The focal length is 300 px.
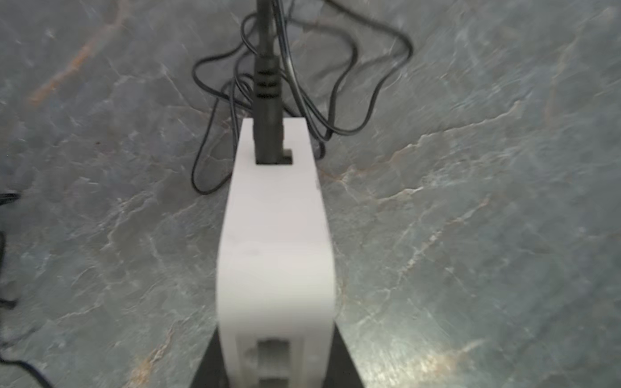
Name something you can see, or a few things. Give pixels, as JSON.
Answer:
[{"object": "white switch", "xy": [276, 240]}]

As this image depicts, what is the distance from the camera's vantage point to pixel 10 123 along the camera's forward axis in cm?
16.2

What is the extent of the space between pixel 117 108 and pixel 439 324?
213 mm

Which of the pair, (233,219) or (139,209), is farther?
(139,209)

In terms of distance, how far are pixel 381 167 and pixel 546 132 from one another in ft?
0.274

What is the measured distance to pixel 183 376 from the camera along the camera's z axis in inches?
6.86

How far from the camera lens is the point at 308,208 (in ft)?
0.222

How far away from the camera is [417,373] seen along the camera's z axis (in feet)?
0.581

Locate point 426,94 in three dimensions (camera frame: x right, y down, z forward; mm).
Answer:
(61, -51, 168)

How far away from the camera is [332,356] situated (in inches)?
3.10

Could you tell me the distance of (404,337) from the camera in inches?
6.92

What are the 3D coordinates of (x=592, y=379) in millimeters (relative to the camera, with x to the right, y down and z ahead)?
(136, 84, 179)

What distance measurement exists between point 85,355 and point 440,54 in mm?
259

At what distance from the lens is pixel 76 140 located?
0.538ft

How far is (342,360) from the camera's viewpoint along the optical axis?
7.9 centimetres

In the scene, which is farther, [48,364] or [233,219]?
[48,364]

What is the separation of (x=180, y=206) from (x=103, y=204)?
0.158ft
